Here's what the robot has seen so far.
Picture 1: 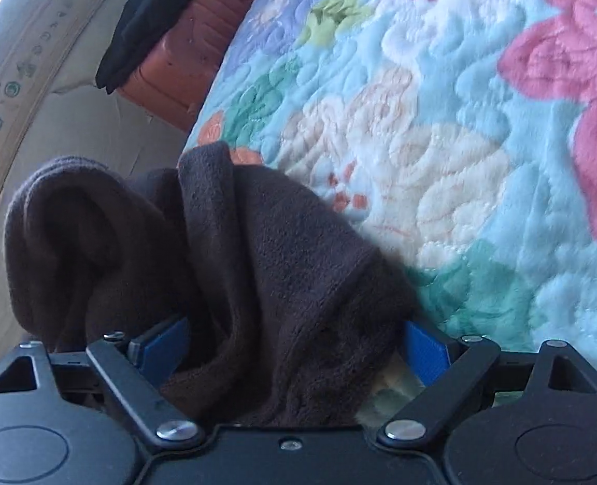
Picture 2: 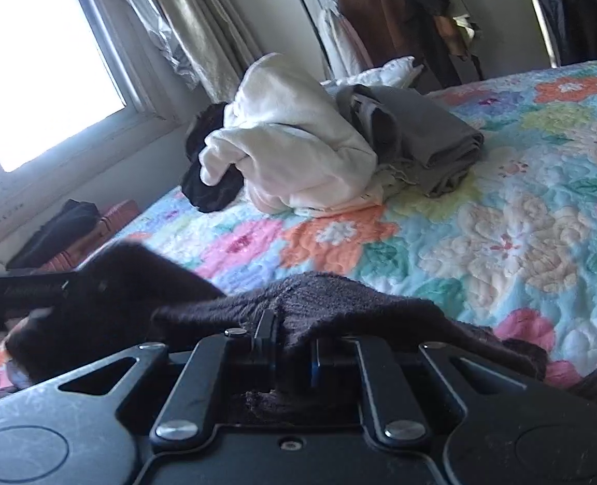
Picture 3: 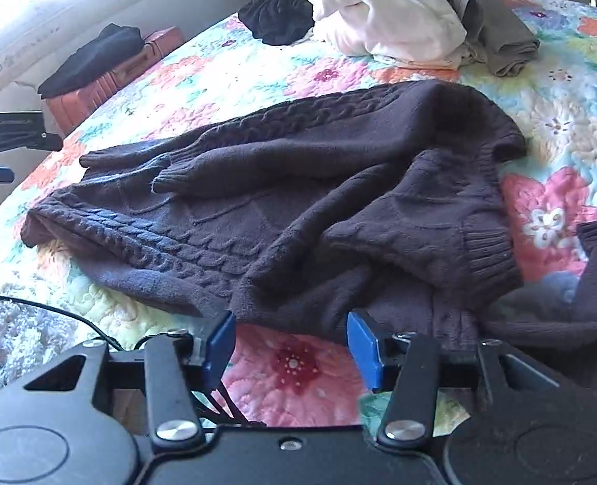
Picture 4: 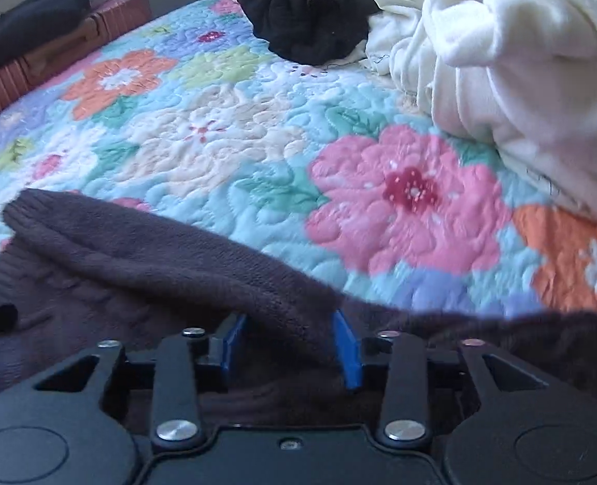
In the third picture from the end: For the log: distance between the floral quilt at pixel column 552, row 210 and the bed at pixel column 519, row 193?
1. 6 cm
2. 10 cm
1

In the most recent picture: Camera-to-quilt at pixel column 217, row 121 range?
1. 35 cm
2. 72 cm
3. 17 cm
1

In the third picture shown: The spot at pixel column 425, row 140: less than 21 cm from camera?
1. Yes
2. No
2

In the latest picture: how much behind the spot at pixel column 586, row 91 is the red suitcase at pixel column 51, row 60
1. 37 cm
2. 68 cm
1

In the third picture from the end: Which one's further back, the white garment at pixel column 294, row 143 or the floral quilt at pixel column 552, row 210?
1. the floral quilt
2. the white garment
2

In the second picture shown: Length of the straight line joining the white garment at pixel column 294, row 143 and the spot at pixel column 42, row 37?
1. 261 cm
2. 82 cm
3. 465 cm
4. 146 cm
4

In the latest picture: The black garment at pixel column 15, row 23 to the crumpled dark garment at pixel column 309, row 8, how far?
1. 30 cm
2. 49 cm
2

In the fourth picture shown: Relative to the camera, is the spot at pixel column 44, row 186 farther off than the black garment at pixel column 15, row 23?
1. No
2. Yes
1

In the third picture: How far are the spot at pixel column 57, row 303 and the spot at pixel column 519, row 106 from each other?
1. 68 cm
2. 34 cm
1

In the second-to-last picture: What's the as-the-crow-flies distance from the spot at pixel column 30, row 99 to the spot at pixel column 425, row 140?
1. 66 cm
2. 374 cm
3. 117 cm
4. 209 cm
3

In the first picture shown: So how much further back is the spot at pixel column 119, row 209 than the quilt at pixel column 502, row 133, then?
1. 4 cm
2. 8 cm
1

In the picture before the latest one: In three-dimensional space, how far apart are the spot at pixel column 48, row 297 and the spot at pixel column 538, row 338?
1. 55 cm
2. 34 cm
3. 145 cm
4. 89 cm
1

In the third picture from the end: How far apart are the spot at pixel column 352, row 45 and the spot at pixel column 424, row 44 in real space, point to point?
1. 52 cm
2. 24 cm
2

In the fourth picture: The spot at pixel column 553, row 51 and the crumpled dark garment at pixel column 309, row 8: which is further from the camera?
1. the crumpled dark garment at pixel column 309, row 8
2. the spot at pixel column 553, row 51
1

